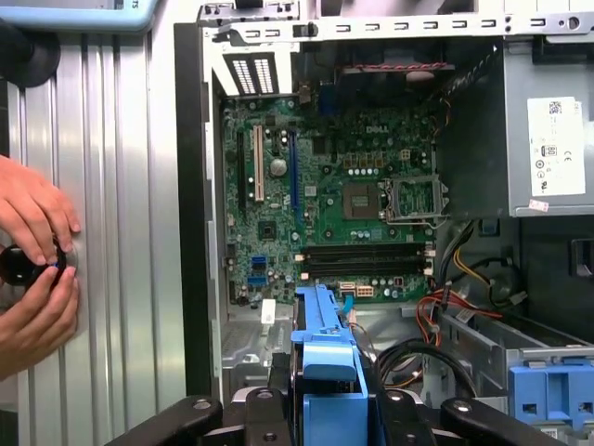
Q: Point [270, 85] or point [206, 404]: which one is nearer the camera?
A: Point [206, 404] is the nearer one.
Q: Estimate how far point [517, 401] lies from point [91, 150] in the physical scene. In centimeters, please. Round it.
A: Roughly 51 centimeters.
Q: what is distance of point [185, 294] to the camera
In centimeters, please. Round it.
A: Somewhere near 27 centimeters.
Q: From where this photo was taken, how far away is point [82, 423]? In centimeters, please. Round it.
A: I'd say 45 centimeters.
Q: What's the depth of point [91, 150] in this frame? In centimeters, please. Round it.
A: Maybe 45 centimeters.
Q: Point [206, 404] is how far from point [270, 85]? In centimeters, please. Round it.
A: roughly 35 centimeters
